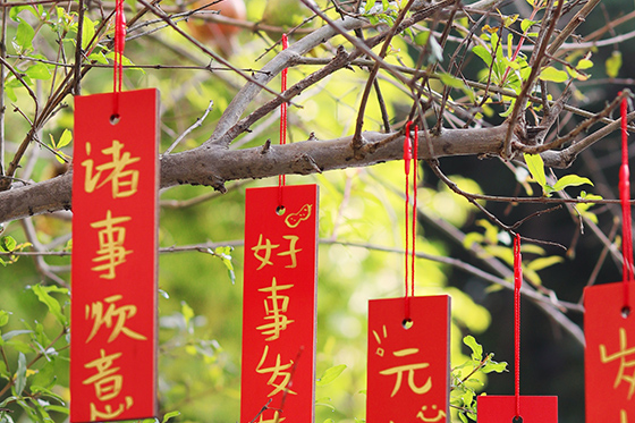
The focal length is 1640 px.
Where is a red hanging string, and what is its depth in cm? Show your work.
Position in the image: (626, 204)
Edges: (624, 95), (628, 304)
Size in pixels = √((628 - 624)² + (304 - 95)²) = 209 px
Actual size ≈ 6.8 cm
Depth = focal length × actual size / size in pixels = 1640 × 6.8 / 209 = 53.4 cm
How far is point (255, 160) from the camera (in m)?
0.571
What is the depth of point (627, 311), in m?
0.517
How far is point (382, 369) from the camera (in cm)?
54.6
